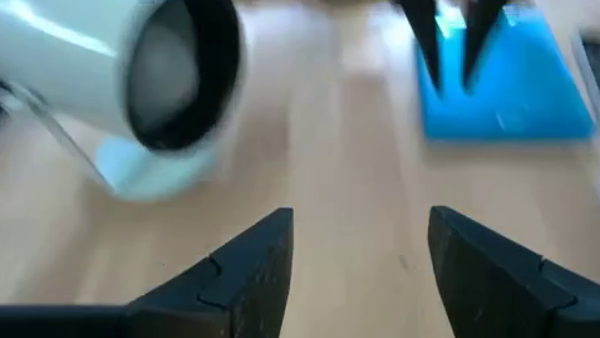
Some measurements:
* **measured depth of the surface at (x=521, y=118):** 31 cm
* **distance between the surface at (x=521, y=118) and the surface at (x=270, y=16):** 30 cm
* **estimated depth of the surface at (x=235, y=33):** 27 cm
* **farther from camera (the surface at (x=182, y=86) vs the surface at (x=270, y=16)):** The surface at (x=270, y=16)
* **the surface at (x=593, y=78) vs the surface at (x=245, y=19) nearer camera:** The surface at (x=593, y=78)
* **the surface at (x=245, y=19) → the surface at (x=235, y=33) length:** 23 cm
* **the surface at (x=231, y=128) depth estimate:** 37 cm
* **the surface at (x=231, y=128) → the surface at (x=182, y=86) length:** 10 cm
